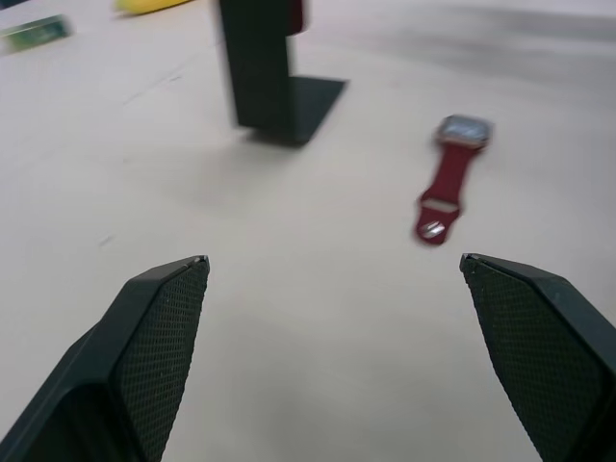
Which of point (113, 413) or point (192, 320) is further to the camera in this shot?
point (192, 320)

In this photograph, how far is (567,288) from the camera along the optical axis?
0.236ft

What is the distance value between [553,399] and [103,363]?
7.7 centimetres

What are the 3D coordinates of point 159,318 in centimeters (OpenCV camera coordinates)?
(-2.8, 1.6, 7.1)

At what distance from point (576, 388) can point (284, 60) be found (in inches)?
10.02

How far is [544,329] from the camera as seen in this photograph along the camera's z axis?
0.227 ft

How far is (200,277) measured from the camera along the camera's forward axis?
98mm

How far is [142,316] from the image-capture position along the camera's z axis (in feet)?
0.216

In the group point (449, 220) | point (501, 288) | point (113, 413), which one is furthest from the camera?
point (449, 220)

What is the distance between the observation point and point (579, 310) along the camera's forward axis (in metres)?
0.067

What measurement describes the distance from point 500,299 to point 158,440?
3.00 inches

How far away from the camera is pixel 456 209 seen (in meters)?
0.248

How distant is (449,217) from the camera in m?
0.244

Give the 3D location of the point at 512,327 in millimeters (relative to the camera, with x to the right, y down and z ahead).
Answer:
(43, 20, 79)

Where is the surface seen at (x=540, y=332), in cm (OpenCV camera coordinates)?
(4.4, 1.9, 7.0)

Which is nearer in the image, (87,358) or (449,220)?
(87,358)

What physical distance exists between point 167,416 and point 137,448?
11 mm

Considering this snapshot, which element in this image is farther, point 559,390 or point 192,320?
point 192,320

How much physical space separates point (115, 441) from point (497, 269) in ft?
0.275

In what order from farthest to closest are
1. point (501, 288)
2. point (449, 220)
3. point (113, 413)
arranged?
point (449, 220) > point (501, 288) > point (113, 413)

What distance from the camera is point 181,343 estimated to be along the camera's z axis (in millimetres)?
83

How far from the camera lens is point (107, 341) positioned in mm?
61
